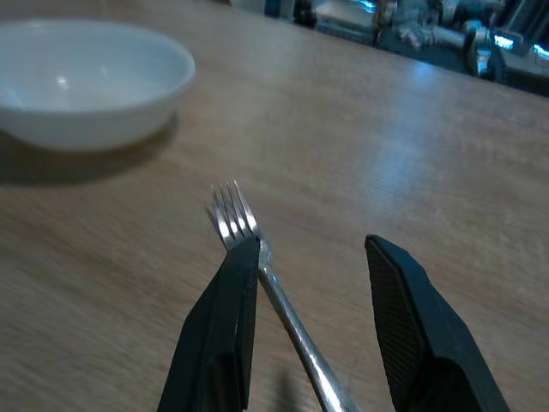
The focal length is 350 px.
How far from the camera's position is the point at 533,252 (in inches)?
8.73

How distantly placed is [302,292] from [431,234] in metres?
0.101

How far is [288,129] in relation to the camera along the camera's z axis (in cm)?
29.0

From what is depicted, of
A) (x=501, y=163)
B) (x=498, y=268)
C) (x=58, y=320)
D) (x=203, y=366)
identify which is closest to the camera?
(x=203, y=366)

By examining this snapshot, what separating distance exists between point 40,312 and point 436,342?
15.1 centimetres

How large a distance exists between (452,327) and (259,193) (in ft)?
0.530

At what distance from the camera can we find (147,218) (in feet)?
0.628

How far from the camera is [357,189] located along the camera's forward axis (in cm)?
24.2

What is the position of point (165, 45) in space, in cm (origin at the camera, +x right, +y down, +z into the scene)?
(-7.8, -11.5, 25.5)

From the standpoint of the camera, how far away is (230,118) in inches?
11.32

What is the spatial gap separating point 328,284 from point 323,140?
0.471ft

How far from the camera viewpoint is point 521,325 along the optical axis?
178mm

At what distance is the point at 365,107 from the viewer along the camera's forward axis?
347 mm

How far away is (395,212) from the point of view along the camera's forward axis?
23.0 cm

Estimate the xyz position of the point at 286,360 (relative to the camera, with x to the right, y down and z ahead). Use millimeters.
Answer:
(6, 66, 145)

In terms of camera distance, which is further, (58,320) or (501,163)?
(501,163)

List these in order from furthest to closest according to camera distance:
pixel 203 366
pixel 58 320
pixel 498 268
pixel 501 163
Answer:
pixel 501 163 → pixel 498 268 → pixel 58 320 → pixel 203 366

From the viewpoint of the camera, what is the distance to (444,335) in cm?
6.8

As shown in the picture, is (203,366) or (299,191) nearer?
(203,366)

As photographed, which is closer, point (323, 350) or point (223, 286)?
point (223, 286)

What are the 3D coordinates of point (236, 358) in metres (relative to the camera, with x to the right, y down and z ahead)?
(-0.007, 0.031, 0.068)

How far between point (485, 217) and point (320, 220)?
123 mm

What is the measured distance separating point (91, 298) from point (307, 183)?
145 mm
